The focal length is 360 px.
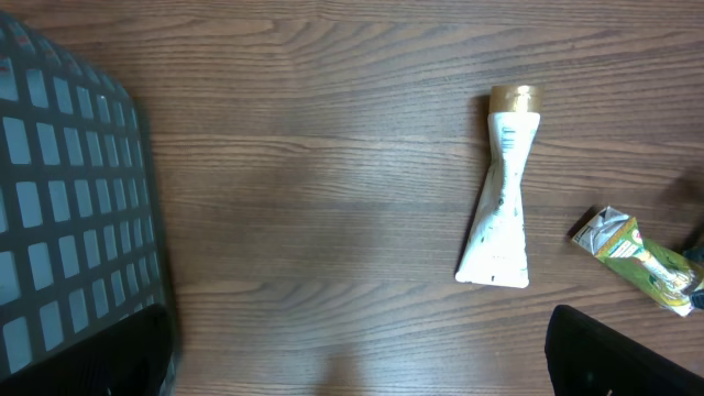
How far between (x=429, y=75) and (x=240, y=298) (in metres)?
0.325

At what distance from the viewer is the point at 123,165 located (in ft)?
1.039

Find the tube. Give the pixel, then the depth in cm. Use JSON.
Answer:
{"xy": [505, 193], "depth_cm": 35.5}

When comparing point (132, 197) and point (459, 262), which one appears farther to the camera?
point (459, 262)

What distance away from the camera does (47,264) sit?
213 mm

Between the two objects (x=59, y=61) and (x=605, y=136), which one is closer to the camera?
(x=59, y=61)

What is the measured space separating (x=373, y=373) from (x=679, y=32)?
50.5 cm

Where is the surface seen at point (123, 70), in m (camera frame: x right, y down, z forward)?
(-0.250, -0.139, 0.384)

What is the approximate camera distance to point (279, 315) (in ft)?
1.332

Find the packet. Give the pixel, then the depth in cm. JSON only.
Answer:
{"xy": [637, 252], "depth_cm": 34.9}

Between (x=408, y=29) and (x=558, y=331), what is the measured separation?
36.4cm

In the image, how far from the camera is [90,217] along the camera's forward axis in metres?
0.258

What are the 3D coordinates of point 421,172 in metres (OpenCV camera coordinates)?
(0.075, -0.030, 0.394)

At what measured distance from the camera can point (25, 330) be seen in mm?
193

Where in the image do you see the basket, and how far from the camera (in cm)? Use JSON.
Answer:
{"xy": [66, 220], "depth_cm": 23.3}

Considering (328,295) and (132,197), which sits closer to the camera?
(132,197)

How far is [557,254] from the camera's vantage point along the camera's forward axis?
1.318 feet

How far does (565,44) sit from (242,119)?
36.0 centimetres

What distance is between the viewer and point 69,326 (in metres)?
0.224

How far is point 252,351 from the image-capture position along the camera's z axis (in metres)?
0.409
